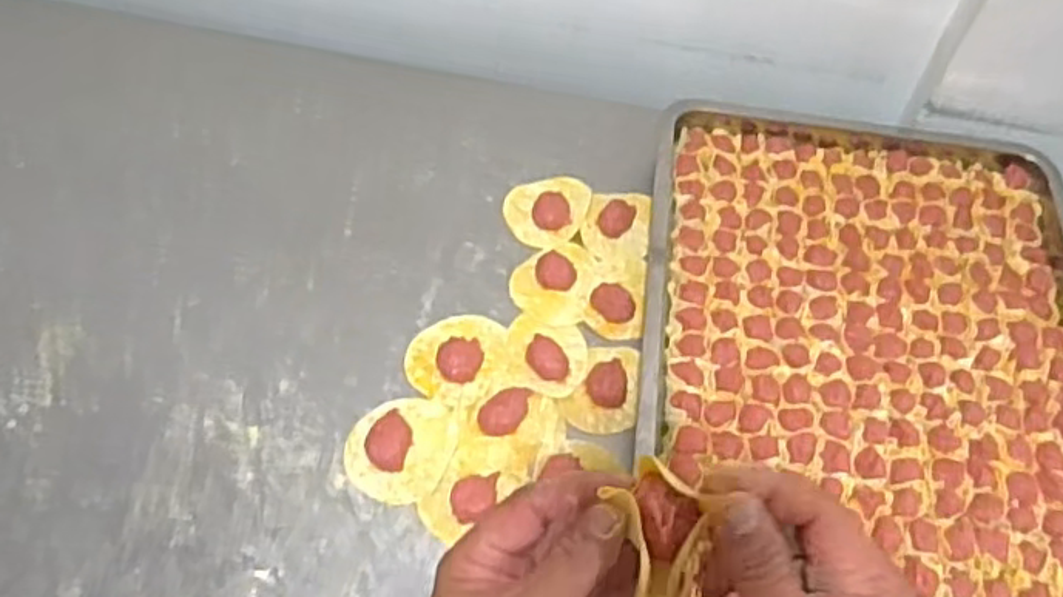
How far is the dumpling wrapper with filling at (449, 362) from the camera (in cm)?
71.3
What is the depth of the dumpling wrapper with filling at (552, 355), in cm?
72.0
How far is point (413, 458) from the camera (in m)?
0.660
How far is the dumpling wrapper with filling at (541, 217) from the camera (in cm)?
80.8
